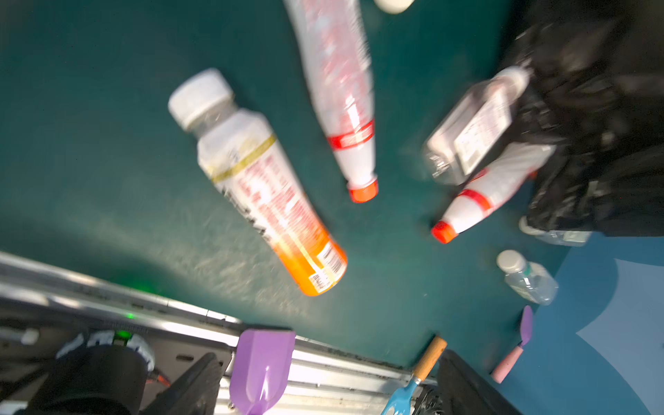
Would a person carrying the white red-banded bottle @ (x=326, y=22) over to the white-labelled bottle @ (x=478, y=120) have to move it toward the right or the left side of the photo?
right
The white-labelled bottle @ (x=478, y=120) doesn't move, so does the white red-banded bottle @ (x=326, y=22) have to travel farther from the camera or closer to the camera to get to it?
farther
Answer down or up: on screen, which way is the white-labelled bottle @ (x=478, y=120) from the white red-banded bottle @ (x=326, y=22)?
down
